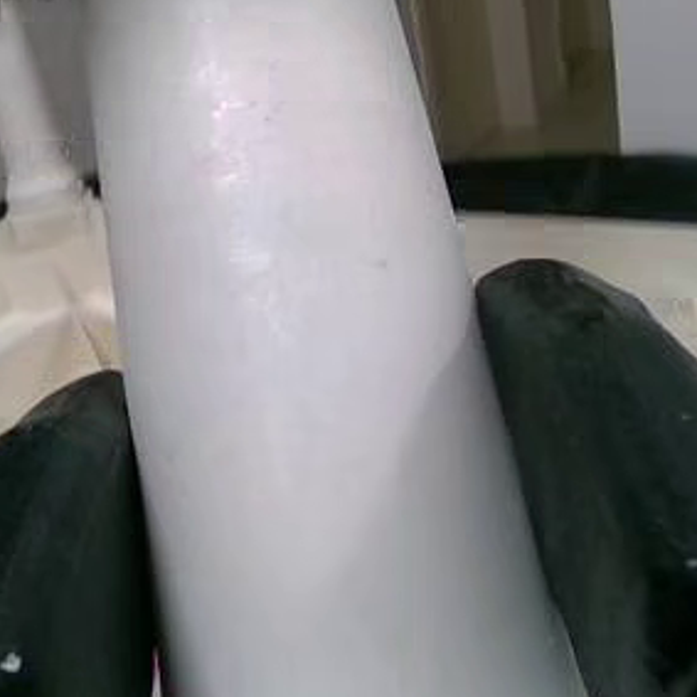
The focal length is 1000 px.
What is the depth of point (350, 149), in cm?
8.6
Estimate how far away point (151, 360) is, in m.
0.083
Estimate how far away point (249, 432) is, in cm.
7.6
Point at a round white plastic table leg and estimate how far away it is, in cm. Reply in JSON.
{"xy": [368, 666], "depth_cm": 7.1}
